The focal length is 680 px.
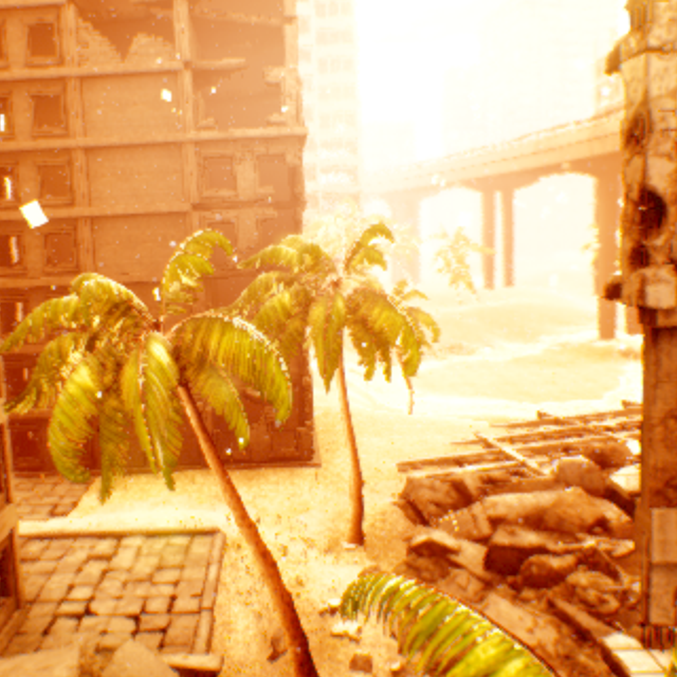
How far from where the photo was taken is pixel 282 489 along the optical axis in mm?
29675

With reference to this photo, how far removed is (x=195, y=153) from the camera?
29721mm

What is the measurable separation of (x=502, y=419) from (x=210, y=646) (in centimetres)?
3147

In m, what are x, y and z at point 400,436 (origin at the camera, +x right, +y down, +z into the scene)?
(3.07, 5.15, 37.00)

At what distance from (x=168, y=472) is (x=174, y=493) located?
47.6 feet

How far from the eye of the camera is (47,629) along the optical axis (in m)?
18.2

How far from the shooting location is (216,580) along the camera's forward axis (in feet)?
68.2

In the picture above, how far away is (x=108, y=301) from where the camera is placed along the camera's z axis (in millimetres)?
15547

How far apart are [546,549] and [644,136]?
46.9 feet

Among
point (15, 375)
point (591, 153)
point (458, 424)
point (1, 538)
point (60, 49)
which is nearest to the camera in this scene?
point (1, 538)

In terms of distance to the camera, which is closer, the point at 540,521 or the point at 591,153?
the point at 540,521

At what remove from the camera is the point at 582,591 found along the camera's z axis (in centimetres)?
1783

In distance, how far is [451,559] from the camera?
2035 centimetres

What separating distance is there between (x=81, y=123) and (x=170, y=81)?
445cm

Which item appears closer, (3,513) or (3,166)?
(3,513)

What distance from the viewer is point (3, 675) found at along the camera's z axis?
43.4ft

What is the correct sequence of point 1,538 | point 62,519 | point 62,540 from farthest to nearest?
point 62,519, point 62,540, point 1,538

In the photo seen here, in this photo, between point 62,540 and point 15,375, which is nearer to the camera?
point 62,540

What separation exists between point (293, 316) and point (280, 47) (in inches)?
808

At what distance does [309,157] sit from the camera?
2786 inches

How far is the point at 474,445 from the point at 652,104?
28.6 metres

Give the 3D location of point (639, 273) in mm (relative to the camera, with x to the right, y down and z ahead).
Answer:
(3542, -801, 8578)

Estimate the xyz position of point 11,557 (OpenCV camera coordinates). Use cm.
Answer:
(-916, 607, 1819)
